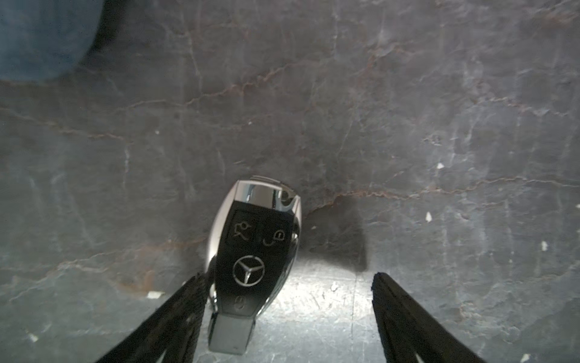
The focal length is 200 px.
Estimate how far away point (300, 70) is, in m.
0.084
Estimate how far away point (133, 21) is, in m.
0.076
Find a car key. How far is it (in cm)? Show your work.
Pixel: (254, 235)
Edges: (207, 255), (287, 277)
Size in the image = sqrt((287 - 207)^2 + (277 - 255)^2) = 83 px
Physical size: about 3.1 cm
Distance from the camera = focal length * physical size / size in the image = 200 * 3.1 / 83 = 7.5 cm
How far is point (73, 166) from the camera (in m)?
0.083
